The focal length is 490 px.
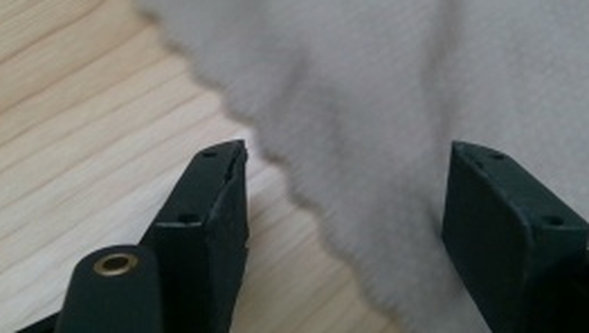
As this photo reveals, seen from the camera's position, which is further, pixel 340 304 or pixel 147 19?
pixel 147 19

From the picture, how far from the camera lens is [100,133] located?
121 mm

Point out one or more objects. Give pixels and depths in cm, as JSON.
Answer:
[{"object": "cloth", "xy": [522, 30], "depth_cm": 13.1}]

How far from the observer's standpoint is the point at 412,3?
0.446 feet

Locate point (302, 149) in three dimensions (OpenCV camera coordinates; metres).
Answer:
(0.002, -0.004, 0.119)

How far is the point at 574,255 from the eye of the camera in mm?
67

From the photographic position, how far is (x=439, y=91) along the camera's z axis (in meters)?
0.12

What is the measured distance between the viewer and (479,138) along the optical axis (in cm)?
11.9

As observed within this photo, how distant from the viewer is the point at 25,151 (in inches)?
4.68

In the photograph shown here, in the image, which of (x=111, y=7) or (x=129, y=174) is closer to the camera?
(x=129, y=174)

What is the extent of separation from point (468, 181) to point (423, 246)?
1.15 inches

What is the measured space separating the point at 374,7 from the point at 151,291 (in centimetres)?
10.4

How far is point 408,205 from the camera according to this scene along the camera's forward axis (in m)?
0.11

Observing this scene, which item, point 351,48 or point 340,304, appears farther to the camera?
point 351,48

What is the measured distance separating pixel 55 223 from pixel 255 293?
0.159 feet

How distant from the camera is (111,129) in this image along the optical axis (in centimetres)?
12.1

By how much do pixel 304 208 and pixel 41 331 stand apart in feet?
0.20

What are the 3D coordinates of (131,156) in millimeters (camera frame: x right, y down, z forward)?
(-39, -3, 118)
